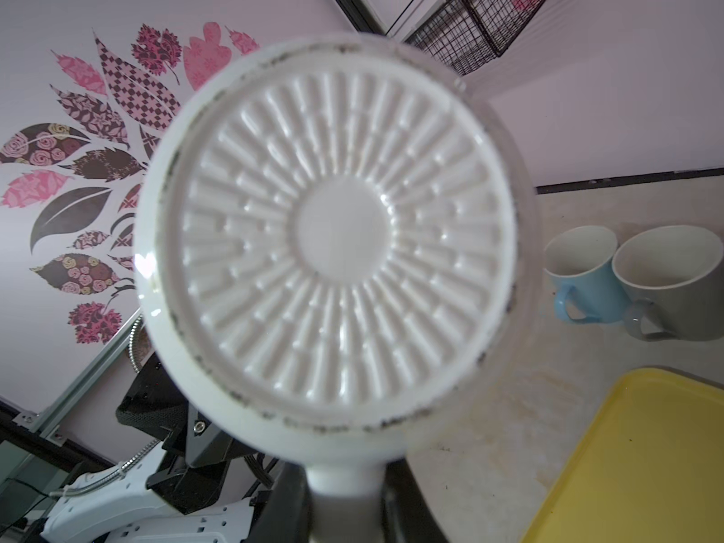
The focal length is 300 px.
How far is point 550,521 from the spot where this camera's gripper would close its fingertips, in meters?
0.37

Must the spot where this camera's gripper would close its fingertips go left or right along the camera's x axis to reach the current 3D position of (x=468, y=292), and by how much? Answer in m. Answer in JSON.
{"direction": "right", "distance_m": 0.029}

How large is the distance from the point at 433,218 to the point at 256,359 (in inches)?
1.85

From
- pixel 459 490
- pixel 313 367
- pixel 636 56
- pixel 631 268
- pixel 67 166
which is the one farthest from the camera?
pixel 67 166

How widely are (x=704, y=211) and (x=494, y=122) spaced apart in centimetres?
56.2

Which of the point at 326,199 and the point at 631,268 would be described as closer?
the point at 326,199

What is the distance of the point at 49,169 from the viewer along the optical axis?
512 millimetres

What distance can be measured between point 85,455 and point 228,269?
2.599ft

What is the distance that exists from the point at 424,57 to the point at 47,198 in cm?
74.5

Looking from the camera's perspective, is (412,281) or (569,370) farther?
(569,370)

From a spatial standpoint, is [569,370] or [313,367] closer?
[313,367]

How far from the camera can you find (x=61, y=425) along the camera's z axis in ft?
1.83

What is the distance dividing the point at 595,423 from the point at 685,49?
46.8 centimetres

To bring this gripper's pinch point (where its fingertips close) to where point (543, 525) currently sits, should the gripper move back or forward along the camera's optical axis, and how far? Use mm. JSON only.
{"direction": "forward", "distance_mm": 243}

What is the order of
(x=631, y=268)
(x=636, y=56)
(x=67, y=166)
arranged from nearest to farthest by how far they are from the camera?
1. (x=631, y=268)
2. (x=636, y=56)
3. (x=67, y=166)

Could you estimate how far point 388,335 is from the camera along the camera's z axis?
0.07 metres

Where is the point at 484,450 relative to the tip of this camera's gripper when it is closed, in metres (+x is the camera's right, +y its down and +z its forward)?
(0.170, 0.178, 0.332)

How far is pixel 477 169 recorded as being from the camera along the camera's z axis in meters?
0.07

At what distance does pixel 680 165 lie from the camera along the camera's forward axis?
20.11 inches

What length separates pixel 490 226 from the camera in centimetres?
6.8

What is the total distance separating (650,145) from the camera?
520mm

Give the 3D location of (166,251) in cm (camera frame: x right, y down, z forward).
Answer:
(-3.9, -0.4, 5.9)

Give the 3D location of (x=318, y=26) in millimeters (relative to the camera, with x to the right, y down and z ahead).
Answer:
(-100, -521, 664)

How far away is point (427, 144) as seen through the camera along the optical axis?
6.8cm

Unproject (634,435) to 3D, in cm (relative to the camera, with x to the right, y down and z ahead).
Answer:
(27.8, 15.7, 33.6)

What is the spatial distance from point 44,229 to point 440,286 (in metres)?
0.76

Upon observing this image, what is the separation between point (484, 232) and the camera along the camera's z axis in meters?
0.07
